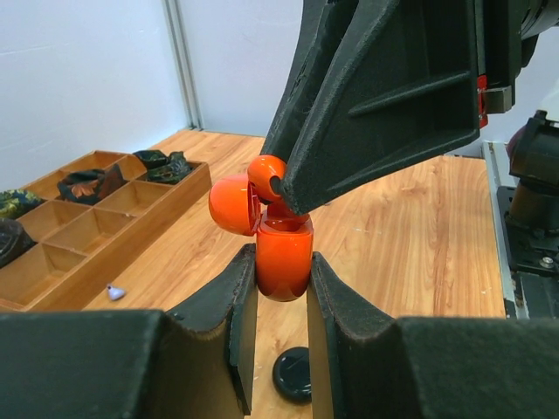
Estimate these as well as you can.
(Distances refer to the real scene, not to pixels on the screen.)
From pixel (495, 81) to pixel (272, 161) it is 3.6 inches.
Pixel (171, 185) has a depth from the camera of 20.8 inches.
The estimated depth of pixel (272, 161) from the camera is 4.4 inches.
